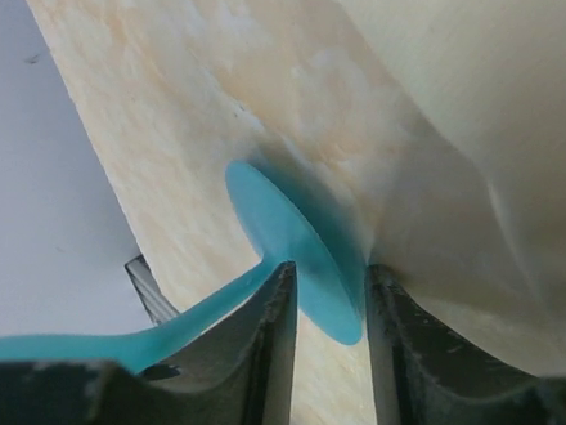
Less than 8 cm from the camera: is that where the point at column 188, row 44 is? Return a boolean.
False

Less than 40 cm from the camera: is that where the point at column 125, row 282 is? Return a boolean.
False

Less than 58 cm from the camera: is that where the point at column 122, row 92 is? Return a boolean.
True

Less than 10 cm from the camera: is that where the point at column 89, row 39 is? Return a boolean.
False

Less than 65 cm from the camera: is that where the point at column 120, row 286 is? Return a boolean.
True

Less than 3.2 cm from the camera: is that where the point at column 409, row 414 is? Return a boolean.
False

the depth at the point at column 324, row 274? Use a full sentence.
The camera is 15.8 cm from the point at column 324, row 274.

